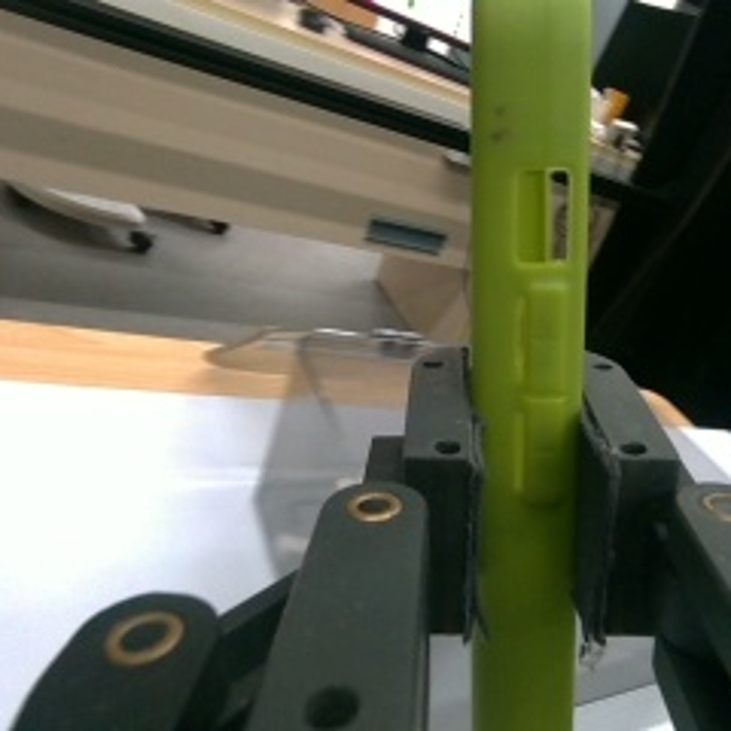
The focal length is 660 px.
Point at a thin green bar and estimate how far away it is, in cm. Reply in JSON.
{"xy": [531, 83], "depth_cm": 8.3}
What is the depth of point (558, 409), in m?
0.089
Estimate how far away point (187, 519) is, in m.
0.329
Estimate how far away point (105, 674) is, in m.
0.053
